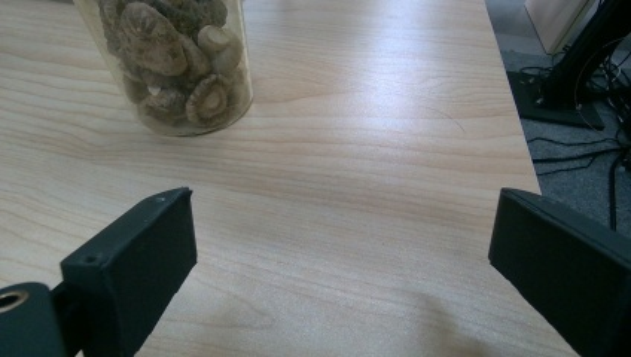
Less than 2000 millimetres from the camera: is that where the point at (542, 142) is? yes
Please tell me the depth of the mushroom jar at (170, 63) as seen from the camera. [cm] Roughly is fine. about 13 centimetres
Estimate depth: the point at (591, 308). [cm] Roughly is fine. about 6 centimetres
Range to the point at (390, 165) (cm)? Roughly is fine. about 15 centimetres
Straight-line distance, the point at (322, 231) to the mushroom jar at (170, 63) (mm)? about 92 millimetres
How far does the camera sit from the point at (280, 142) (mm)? about 160 millimetres
